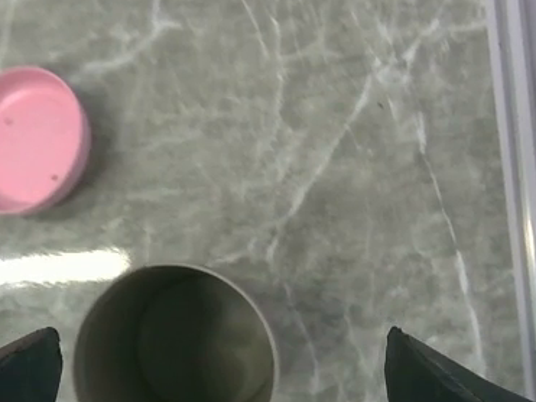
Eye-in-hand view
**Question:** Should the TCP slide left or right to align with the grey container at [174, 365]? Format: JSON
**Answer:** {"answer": "left"}

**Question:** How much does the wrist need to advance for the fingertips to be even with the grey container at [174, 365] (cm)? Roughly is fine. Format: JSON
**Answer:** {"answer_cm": 14}

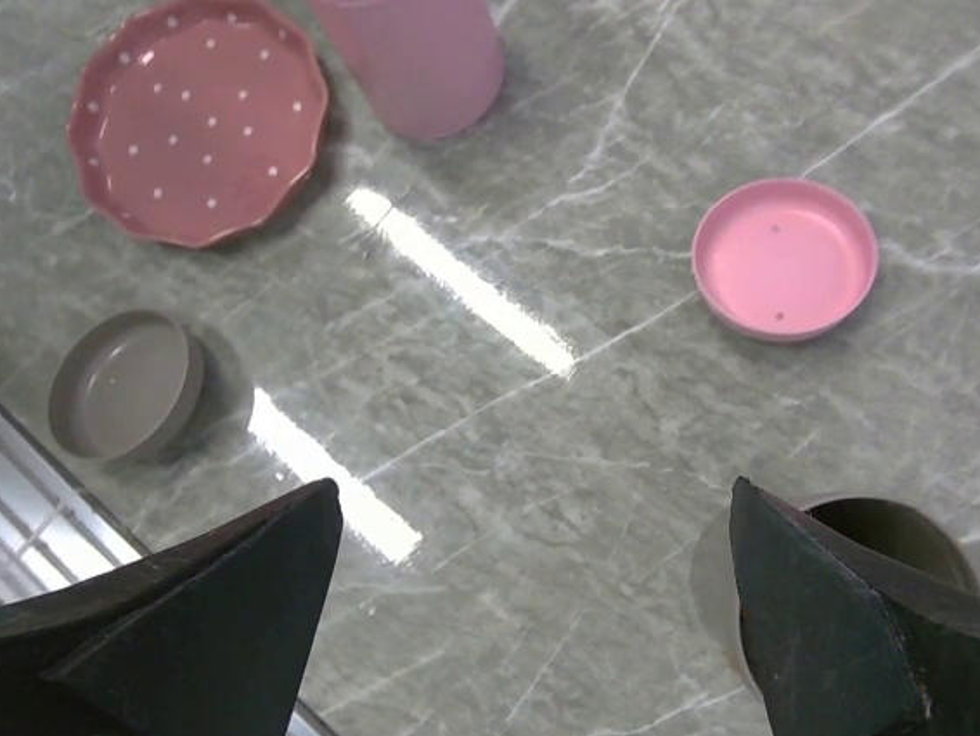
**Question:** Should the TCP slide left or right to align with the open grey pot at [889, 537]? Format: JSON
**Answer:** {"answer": "right"}

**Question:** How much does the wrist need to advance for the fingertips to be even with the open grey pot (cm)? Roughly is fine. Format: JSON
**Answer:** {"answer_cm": 8}

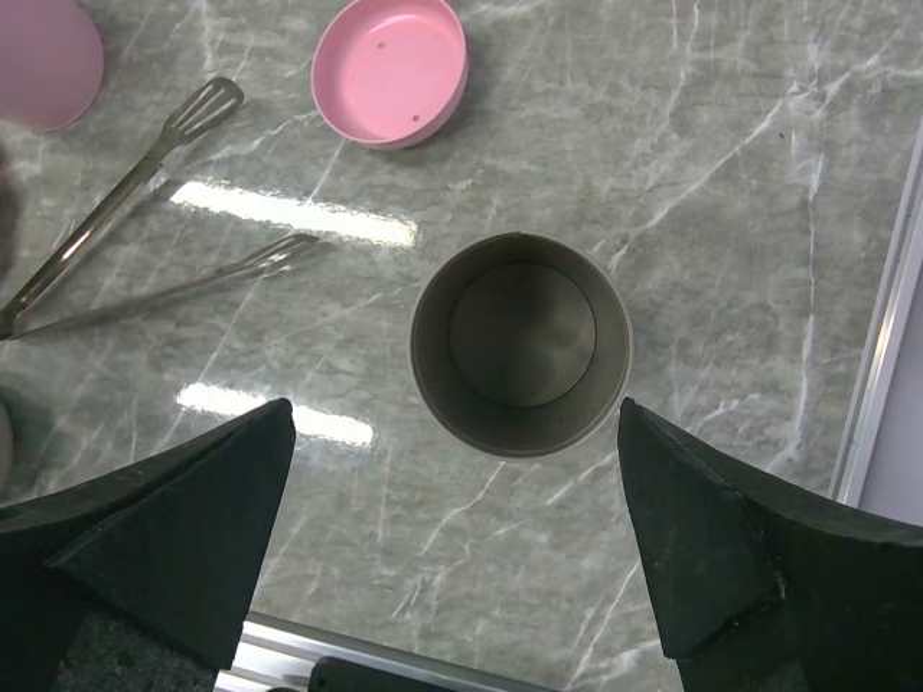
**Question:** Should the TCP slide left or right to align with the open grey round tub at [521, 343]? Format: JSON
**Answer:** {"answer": "right"}

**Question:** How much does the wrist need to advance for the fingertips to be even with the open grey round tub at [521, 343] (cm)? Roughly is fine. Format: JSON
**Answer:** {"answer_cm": 18}

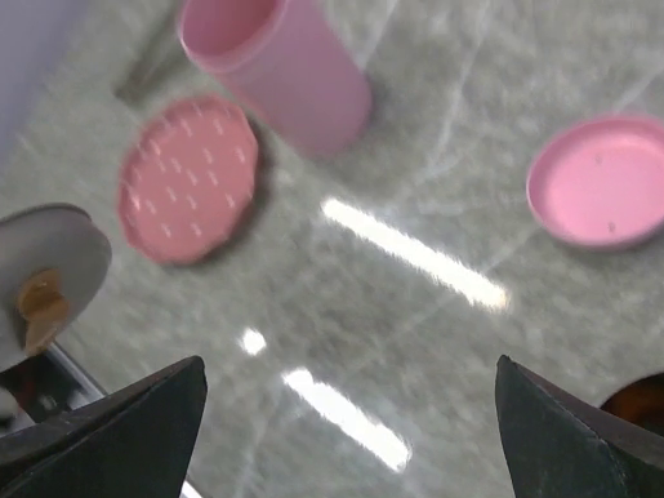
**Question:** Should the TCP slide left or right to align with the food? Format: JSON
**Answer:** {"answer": "right"}

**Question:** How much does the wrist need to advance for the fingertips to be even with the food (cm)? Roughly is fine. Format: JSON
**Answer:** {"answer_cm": 9}

